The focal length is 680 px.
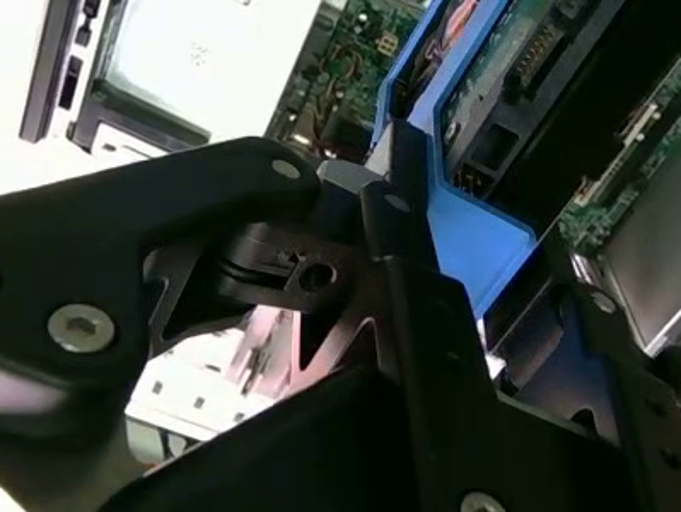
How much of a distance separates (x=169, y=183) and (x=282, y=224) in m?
0.017

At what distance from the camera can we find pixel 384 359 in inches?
3.29

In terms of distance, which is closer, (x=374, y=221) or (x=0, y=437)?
(x=0, y=437)

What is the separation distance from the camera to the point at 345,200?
11.6cm

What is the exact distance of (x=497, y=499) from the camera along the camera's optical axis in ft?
0.222

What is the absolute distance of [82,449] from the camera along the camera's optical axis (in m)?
0.072

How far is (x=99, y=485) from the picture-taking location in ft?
0.229

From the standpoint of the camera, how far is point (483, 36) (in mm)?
148

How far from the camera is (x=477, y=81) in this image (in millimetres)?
143

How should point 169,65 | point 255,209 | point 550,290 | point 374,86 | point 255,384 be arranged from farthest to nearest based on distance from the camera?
point 255,384, point 374,86, point 169,65, point 550,290, point 255,209

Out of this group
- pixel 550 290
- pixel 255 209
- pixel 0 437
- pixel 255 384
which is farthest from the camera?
pixel 255 384

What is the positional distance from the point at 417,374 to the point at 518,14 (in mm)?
90

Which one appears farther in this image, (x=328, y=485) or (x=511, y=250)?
(x=511, y=250)

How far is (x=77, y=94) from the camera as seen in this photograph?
314 millimetres

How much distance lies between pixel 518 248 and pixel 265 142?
5.1cm

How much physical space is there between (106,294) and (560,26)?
3.50 inches

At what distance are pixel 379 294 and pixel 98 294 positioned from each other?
0.116 feet

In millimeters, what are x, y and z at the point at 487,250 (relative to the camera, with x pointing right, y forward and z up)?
(28, 127, 1)

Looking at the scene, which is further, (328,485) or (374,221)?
(374,221)

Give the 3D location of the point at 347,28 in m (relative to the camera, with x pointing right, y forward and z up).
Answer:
(0.005, 0.427, 0.145)

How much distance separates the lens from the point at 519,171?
128mm

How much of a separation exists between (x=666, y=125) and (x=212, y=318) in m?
0.417

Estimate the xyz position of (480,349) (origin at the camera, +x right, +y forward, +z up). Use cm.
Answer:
(1.8, 8.6, -1.2)
